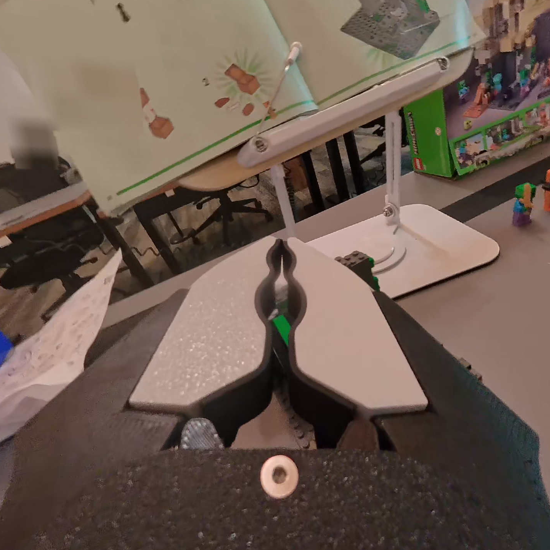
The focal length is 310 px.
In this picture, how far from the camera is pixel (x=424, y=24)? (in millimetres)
270 millimetres.
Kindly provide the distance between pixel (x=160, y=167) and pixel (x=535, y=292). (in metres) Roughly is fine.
0.31 metres.
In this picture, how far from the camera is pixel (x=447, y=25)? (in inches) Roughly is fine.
11 inches.
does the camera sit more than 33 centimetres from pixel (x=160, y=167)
No.
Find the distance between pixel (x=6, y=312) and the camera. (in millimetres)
2718 millimetres.
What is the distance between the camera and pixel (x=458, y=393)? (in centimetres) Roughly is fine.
7 centimetres.
